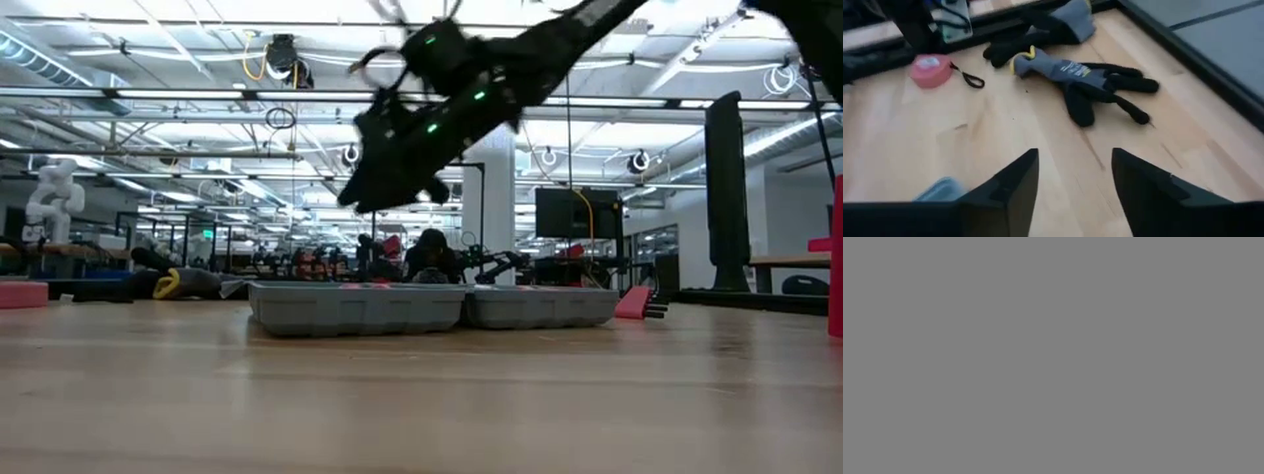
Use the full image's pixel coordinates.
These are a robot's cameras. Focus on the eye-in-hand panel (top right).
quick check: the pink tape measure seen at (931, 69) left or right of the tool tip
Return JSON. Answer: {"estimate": "left"}
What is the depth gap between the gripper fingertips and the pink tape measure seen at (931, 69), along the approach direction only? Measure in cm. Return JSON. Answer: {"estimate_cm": 24.6}
